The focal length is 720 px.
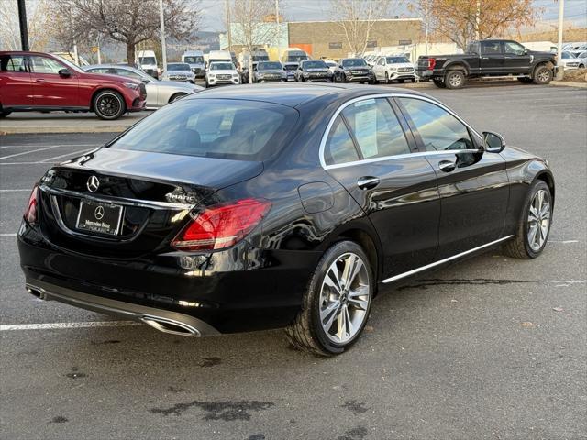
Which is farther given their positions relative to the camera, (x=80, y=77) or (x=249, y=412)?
(x=80, y=77)

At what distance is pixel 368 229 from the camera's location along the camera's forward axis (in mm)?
4551

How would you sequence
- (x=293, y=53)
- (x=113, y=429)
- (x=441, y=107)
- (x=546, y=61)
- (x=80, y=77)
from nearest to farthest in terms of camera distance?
(x=113, y=429)
(x=441, y=107)
(x=80, y=77)
(x=546, y=61)
(x=293, y=53)

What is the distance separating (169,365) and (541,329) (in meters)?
2.50

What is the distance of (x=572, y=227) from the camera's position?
25.2 feet

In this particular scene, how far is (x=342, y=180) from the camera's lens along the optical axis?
4453 millimetres

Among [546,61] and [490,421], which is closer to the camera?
[490,421]

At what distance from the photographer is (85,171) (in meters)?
4.10

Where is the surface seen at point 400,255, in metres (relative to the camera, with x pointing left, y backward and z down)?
(-0.72, -4.88, 0.24)

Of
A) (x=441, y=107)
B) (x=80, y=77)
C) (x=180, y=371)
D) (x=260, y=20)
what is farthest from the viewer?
(x=260, y=20)

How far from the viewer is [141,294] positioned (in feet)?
12.6

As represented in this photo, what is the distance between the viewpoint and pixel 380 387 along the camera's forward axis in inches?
159

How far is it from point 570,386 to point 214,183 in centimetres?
228

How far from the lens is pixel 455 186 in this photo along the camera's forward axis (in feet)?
17.6

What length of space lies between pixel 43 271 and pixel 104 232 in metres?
0.55

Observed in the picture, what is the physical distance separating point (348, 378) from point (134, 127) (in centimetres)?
240

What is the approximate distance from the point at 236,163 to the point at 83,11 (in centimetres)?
4112

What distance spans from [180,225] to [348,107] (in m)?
1.63

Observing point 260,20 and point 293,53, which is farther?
point 260,20

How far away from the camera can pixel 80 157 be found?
4535 mm

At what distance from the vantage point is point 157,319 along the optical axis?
151 inches

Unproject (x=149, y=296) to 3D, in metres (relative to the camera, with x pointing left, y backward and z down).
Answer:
(0.76, -3.84, 0.41)

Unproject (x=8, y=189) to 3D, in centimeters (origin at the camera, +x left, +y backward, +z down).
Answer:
(398, -1005, -43)
